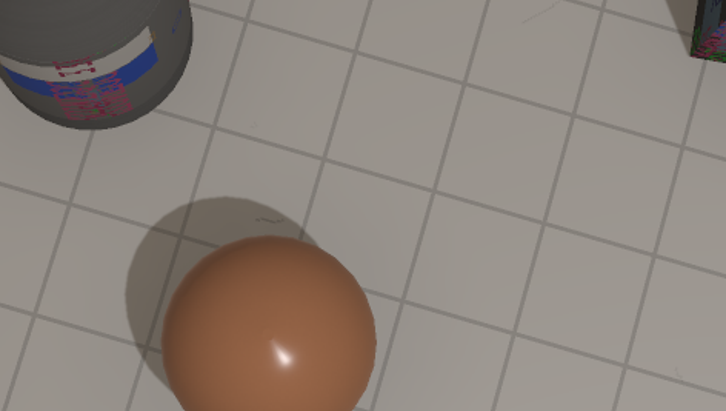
From the lens, the point at [116, 120] is about 48 centimeters away.
From the lens, the ball at [268, 342] is about 43 centimeters away.
The camera sees the point at [574, 54] at a depth of 50 centimeters.
Along the camera's viewing axis, the point at [105, 77] is 43 centimeters out.
Going straight from the ball at [268, 342] to the point at [223, 393] covers 2 centimeters.
The point at [223, 393] has a depth from the camera of 43 centimeters.
The z-distance from the camera to the point at [388, 397] is 48 centimeters.
